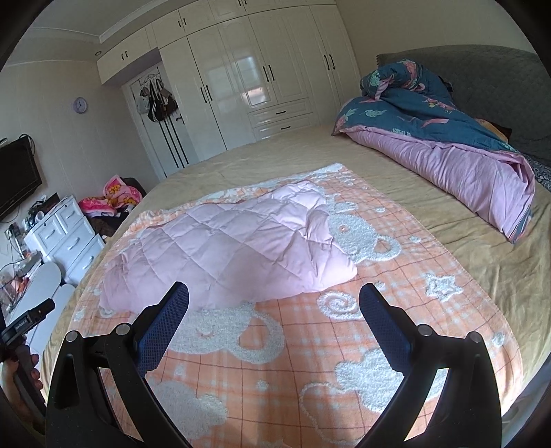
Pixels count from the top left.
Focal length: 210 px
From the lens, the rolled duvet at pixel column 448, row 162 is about 0.417 m away.
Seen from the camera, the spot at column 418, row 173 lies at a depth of 0.548 m.
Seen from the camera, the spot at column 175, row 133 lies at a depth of 2.789 m.
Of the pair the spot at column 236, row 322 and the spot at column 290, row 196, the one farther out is the spot at column 290, row 196.
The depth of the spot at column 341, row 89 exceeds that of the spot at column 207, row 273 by 1.879 m.
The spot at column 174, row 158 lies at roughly 3.045 m from the camera.
